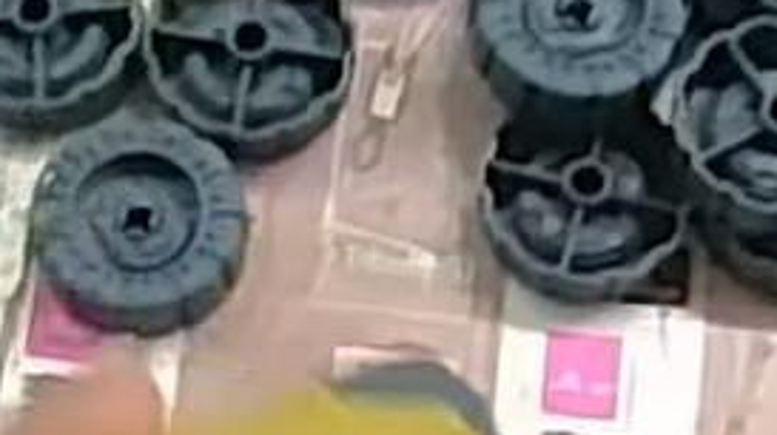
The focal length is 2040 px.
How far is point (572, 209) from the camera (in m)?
0.37
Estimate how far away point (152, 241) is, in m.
0.37
